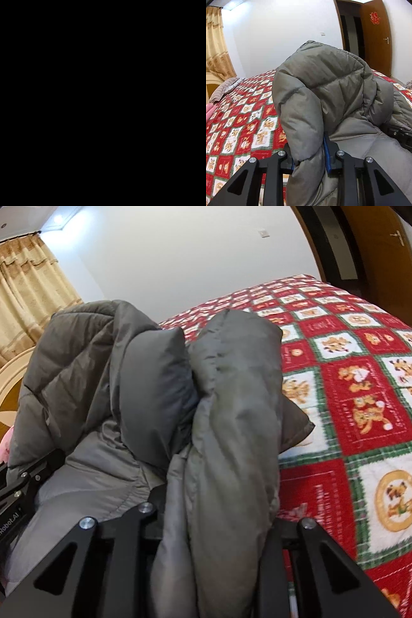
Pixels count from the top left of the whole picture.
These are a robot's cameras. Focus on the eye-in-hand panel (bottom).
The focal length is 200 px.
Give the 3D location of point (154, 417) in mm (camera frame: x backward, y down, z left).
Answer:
(-94, 3, 26)

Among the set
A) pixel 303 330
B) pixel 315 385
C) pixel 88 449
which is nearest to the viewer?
pixel 88 449

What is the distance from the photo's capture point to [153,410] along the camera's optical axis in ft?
0.306

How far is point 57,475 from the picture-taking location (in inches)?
4.79

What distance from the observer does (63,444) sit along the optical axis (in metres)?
0.141

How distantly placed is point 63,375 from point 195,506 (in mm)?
149

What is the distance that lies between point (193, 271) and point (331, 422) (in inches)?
87.83

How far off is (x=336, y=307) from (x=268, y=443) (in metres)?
0.496

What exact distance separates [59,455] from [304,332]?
1.390 feet

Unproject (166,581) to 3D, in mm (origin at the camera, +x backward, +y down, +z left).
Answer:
(-47, 58, 13)

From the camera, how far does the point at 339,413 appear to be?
17.0cm

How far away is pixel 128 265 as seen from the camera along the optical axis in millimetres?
1715

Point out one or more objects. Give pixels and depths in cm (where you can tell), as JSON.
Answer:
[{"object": "bed", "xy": [375, 402]}, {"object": "beige curtain", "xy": [7, 310]}, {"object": "jacket", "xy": [233, 396], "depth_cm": 7.9}]

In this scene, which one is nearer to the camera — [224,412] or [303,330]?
[224,412]

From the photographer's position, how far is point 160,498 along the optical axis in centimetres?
8.2

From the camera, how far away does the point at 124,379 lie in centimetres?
9.9

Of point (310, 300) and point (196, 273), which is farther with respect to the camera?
point (196, 273)

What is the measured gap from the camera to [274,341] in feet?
0.328
